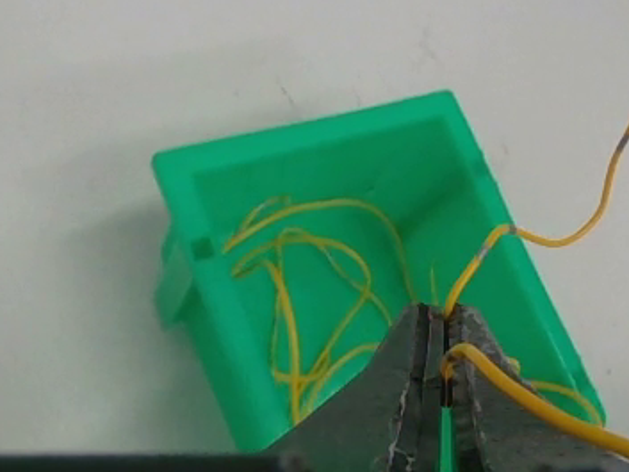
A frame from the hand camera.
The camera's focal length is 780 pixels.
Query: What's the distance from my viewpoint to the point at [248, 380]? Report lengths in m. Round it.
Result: about 0.24 metres
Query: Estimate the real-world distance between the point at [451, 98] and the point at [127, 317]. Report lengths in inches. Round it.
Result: about 6 inches
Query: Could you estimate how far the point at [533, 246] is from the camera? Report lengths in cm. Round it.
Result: about 38 centimetres
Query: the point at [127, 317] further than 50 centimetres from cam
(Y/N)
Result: N
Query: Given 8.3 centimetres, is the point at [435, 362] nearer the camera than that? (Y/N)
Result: N
